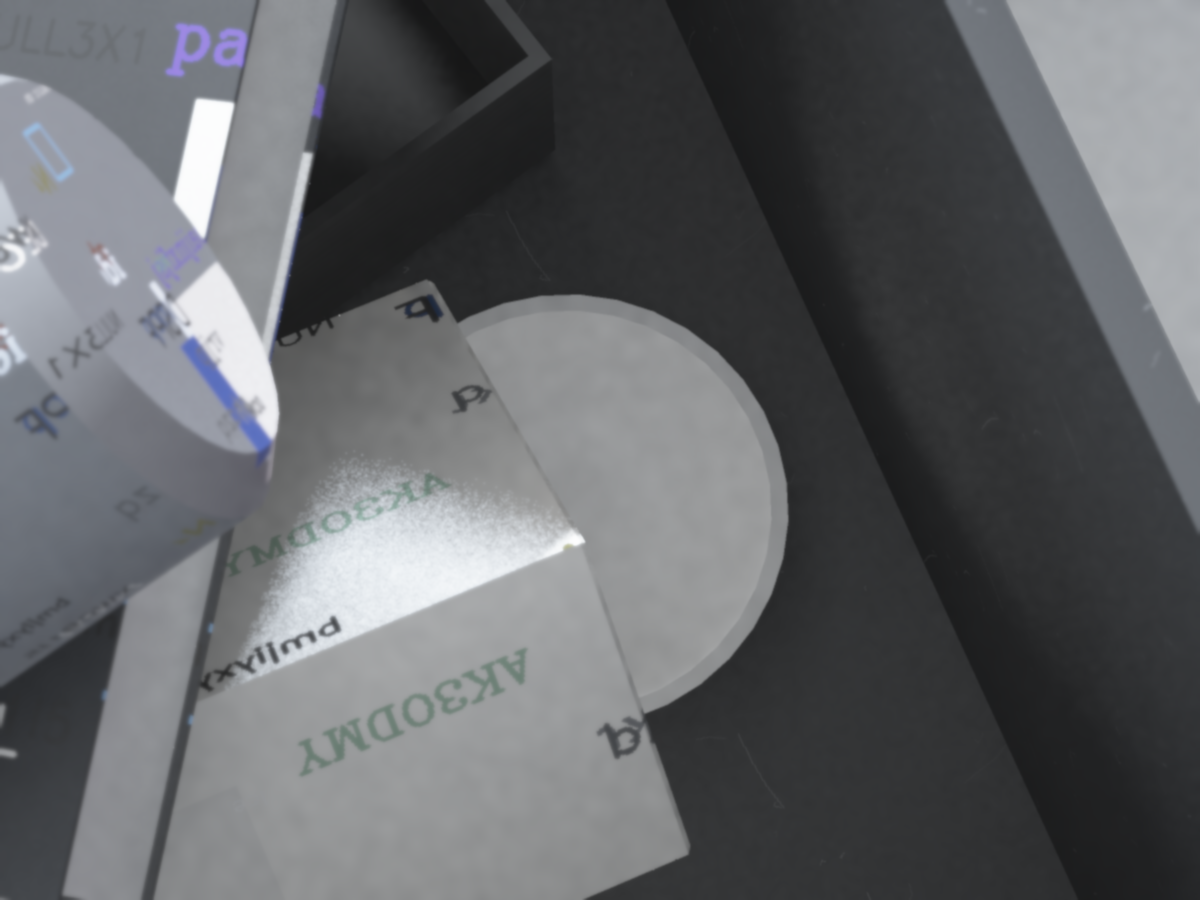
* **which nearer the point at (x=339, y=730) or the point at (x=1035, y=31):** the point at (x=339, y=730)
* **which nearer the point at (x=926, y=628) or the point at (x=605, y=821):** the point at (x=605, y=821)
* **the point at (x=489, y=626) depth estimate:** 56.7 centimeters
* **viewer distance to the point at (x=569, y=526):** 56.9 centimeters
